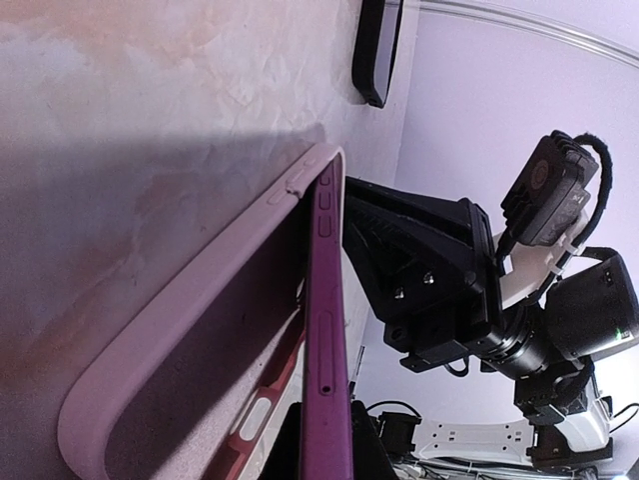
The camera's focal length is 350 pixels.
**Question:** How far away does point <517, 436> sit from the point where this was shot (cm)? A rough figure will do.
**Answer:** 42 cm

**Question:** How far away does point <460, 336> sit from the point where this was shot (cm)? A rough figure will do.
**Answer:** 17 cm

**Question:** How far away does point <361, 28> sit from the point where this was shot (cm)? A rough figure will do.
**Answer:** 17 cm

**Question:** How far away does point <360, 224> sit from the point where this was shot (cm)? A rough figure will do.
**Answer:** 18 cm

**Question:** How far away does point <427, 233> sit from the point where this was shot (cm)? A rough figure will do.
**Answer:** 17 cm

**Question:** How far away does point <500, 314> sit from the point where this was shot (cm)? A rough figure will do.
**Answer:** 16 cm

